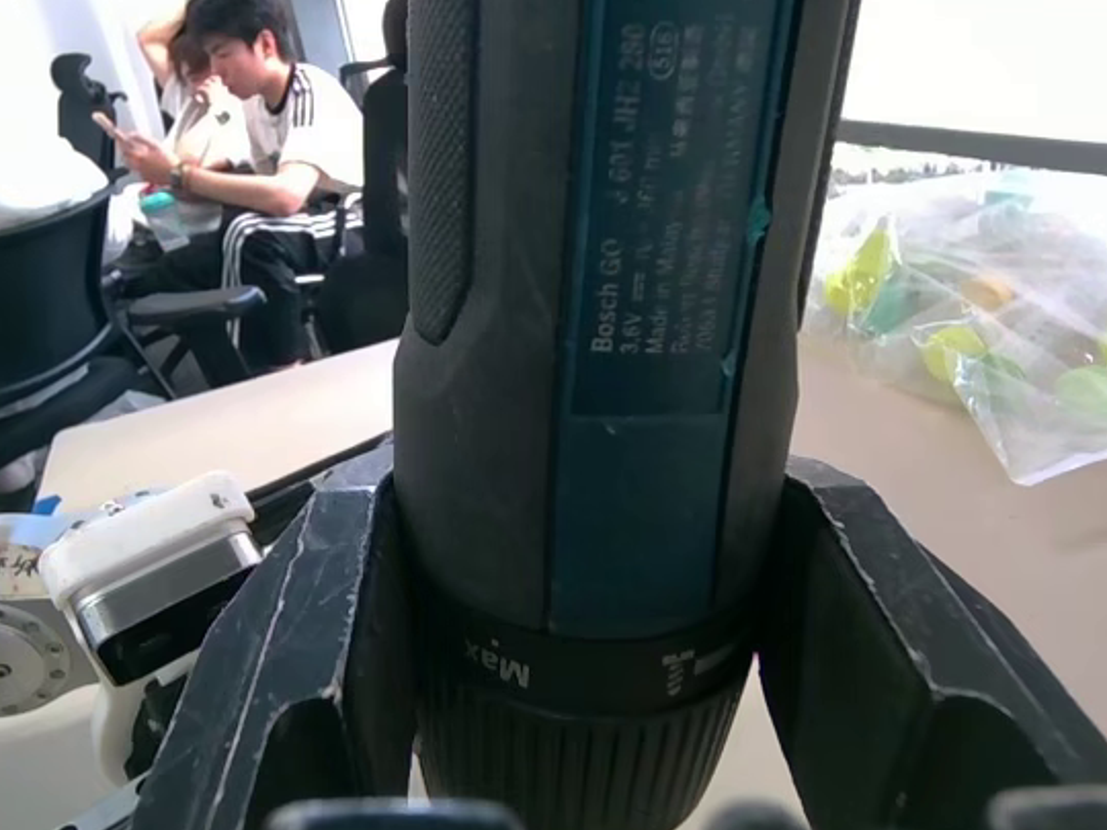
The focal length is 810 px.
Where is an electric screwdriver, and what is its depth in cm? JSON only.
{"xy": [630, 64], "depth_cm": 5.6}
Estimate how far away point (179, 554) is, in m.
0.188
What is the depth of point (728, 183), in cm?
5.9
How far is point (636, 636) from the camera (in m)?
0.071
